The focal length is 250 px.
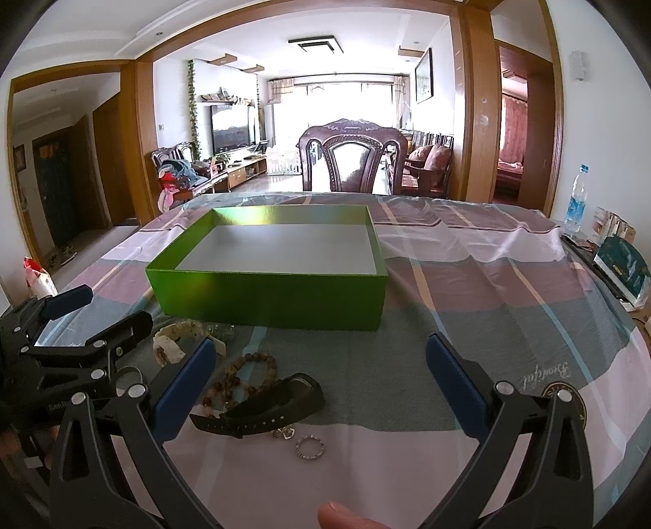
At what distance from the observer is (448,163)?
2176 mm

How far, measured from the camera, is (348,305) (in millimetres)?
244

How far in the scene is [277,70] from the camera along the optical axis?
165.32 inches

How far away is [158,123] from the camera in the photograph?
2416mm

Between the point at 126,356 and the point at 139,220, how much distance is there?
350.8cm

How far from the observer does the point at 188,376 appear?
0.077 meters

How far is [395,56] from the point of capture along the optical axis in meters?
3.271

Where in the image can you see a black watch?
(269,408)

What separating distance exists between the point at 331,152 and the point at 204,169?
276.9 centimetres

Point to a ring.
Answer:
(310,447)

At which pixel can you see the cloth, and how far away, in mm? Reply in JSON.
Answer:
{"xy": [489, 294], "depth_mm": 300}

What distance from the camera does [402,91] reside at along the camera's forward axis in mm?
4376

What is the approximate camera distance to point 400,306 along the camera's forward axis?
11.52 inches

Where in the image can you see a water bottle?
[576,201]

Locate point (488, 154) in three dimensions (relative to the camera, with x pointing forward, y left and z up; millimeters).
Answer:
(1655, -1390, 938)

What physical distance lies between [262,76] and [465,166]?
16.879 ft

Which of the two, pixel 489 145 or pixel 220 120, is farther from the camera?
pixel 220 120

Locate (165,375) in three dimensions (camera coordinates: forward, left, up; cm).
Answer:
(7.0, 5.7, -4.0)

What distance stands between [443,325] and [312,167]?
0.903 m

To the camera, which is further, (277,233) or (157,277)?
(277,233)

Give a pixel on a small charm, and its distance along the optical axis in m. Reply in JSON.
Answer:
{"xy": [284, 432], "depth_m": 0.164}

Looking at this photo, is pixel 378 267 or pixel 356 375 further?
pixel 378 267
